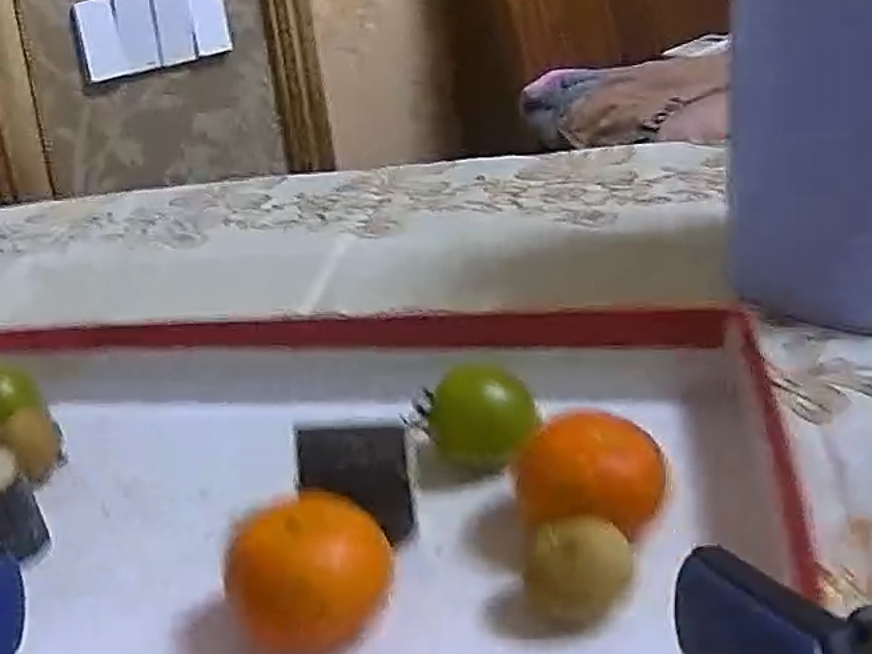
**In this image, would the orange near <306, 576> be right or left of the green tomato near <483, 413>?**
left

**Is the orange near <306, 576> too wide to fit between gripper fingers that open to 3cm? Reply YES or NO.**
YES

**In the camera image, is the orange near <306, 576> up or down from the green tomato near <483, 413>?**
down

